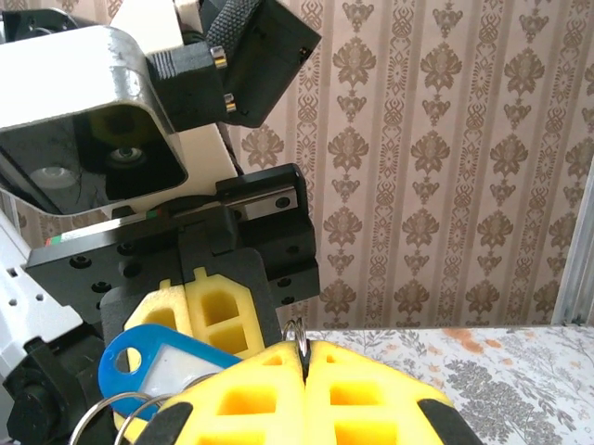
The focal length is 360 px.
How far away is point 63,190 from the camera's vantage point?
0.096 m

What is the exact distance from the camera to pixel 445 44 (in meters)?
0.571

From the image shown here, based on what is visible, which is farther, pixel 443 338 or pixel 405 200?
pixel 405 200

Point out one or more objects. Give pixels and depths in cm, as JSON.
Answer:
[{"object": "blue tag", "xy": [154, 366], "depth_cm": 10.1}]

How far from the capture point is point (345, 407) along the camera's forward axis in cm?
6.2

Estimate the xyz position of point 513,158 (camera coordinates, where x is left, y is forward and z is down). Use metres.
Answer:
(-0.375, 0.629, -0.113)

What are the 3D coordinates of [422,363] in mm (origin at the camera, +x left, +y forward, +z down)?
(-179, 523, 206)

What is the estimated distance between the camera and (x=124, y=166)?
9.6cm

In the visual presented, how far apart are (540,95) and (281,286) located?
0.649 metres

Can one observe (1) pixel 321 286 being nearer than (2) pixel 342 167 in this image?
No

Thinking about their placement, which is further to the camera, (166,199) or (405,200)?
(405,200)

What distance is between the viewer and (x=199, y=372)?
0.100 meters

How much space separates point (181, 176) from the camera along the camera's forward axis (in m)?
0.107

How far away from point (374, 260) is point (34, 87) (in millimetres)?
625

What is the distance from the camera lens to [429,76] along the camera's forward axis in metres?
0.583

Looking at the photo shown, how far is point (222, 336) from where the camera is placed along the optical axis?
0.355 feet

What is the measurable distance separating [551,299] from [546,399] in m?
0.321

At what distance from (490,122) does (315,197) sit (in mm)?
323
